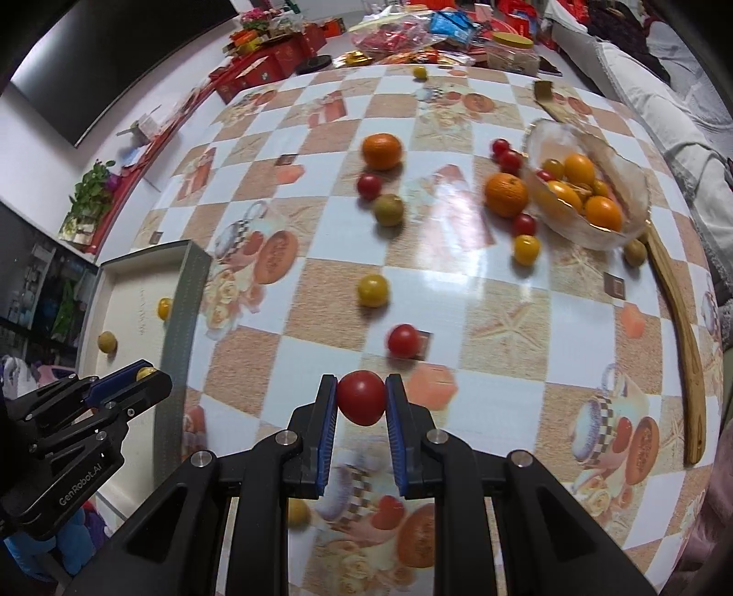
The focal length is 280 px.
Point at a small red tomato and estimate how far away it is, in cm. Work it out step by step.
Position in the image: (403, 342)
Edges: (403, 324), (403, 357)
Apparent size = 357 - 324 = 33 px
Actual size ~ 2.0 cm
Distance from the camera = focal length * actual size / apparent size = 280 * 2.0 / 33 = 17.0 cm
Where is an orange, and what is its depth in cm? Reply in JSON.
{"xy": [505, 193], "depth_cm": 17.4}
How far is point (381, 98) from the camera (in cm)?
28.7
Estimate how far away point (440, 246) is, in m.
0.20
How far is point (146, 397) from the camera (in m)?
0.13
